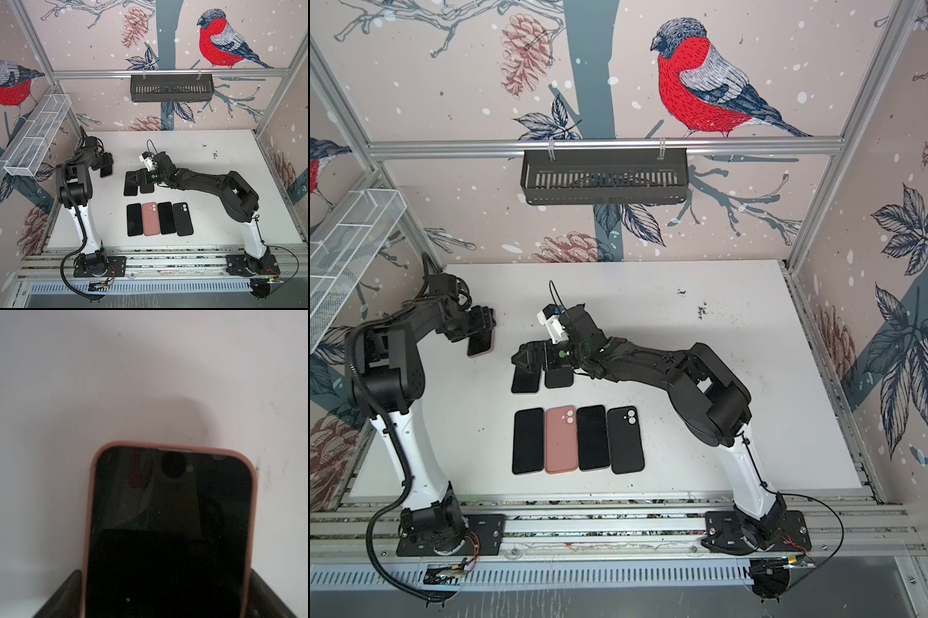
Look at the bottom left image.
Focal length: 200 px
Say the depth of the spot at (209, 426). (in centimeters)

about 10.2 centimeters

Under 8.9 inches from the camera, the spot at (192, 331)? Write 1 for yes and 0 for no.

1

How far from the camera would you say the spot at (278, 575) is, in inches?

about 4.5 inches

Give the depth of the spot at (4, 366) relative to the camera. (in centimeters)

about 8.5 centimeters

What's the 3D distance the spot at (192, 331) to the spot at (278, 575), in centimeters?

about 13.7 centimeters

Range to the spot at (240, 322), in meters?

about 0.104 meters

